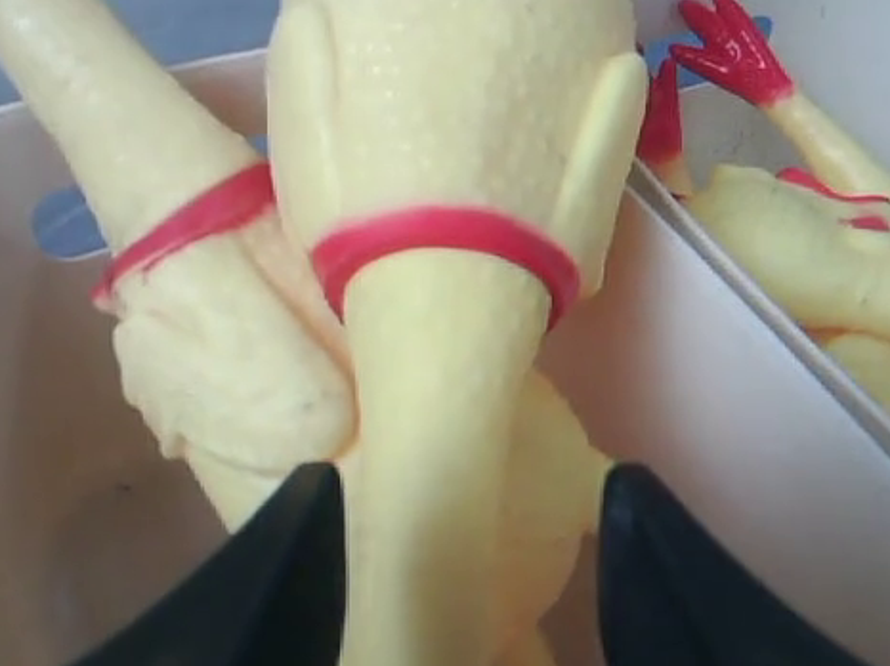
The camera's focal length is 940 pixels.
Q: would sliding the bin located at 31,521 to the right take it further from the gripper?
1) Yes
2) No
A: 2
Q: If we drive the gripper forward 7.6cm, do the fingertips stop short of the point where they'd be even with the bin located at 31,521?
1) No
2) Yes
A: 2
